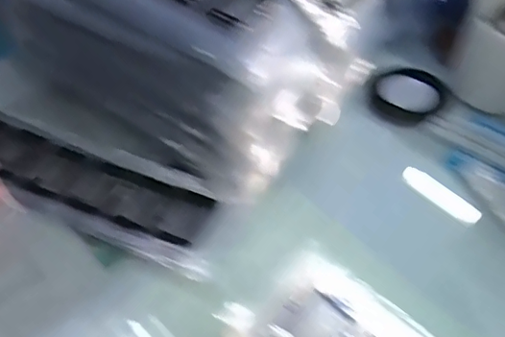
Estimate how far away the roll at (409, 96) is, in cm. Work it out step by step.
Endpoints: (368, 96), (449, 96)
True size ≈ 8.0 cm
Apparent size = 449 - 368 = 81 px
Focal length ≈ 540 px
Distance from the camera = focal length · true size / apparent size = 540 · 8.0 / 81 = 53.3 cm
